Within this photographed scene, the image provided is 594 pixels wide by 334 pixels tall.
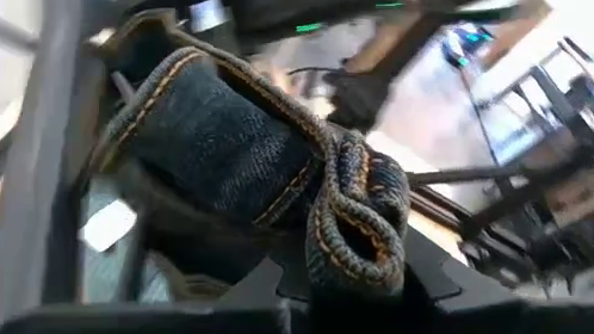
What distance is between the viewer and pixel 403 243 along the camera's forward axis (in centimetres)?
7.8

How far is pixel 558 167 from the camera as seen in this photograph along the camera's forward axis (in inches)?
26.78

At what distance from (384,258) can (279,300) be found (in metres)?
0.02

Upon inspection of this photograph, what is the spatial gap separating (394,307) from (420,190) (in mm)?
789

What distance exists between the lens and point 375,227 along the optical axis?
0.07 meters

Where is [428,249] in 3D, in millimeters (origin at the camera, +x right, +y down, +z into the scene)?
(26, 16, 76)

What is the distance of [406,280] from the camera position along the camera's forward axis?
69mm

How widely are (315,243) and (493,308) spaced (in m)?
0.03

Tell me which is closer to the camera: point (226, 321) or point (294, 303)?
point (226, 321)

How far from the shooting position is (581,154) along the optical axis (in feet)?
2.15

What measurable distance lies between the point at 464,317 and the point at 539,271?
3.471 feet

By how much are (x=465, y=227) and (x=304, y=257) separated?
83.9cm

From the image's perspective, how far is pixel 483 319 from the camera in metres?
0.05

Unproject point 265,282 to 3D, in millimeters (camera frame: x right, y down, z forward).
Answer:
(-5, 19, 64)

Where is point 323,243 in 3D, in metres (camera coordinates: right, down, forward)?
(0.005, 0.014, 0.071)

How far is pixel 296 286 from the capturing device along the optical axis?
0.06 m

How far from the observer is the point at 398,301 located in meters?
0.07

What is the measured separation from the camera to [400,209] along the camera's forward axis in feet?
0.26

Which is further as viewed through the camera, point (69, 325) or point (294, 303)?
point (294, 303)
